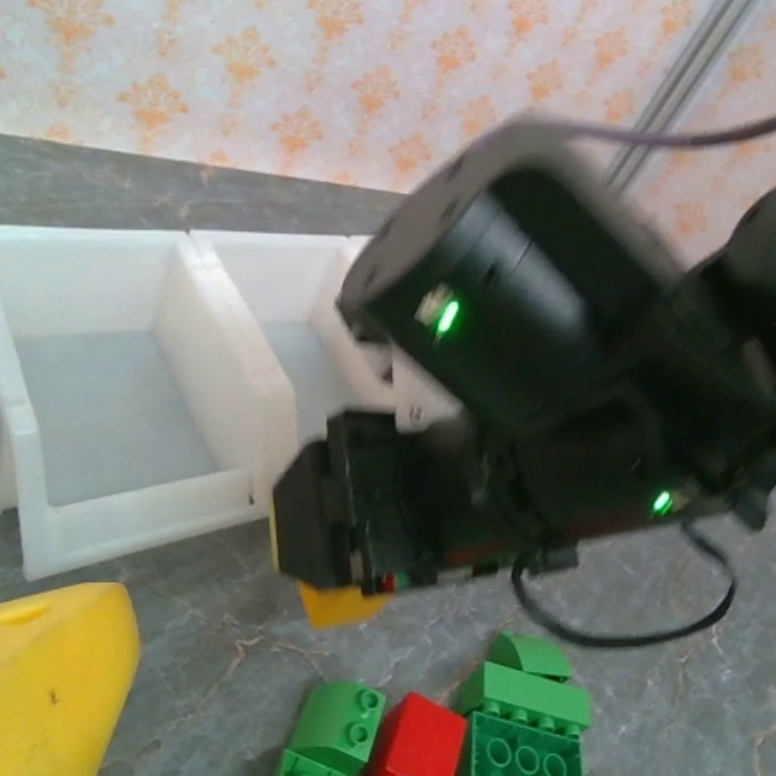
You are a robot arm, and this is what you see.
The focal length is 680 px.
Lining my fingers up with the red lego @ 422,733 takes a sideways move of 18 millimetres to the left.
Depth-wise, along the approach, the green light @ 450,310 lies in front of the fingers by 79 millimetres.
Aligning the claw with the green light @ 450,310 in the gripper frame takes 3 millimetres to the left and 14 millimetres up.
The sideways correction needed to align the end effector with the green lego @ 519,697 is 29 millimetres to the right.
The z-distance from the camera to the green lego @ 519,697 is 347 millimetres.
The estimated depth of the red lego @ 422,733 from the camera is 311 millimetres.
